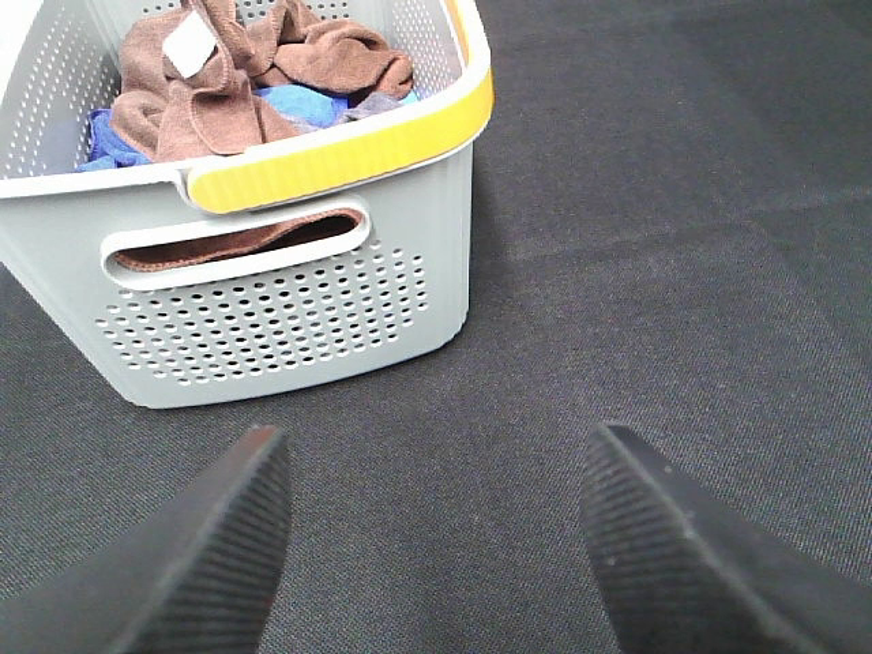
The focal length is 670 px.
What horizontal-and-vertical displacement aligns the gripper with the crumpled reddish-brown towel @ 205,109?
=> Left 13.9 cm, up 3.2 cm.
